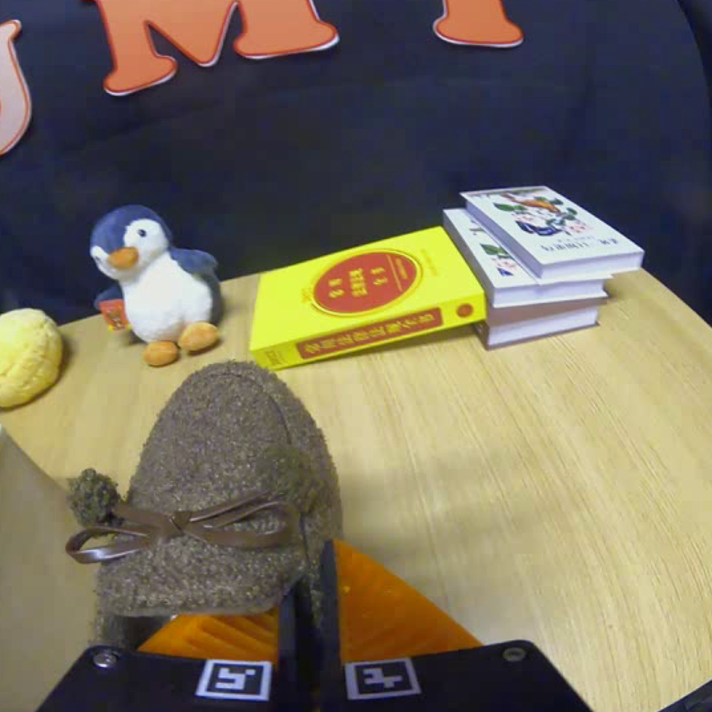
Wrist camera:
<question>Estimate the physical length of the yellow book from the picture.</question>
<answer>26.1 cm</answer>
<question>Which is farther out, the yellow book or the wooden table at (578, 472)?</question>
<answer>the yellow book</answer>
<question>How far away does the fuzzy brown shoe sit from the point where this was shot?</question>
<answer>14.0 cm</answer>
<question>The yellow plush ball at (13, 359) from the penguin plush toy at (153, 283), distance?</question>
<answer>23.6 cm</answer>
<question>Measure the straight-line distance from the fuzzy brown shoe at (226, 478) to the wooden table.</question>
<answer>31.5 cm</answer>
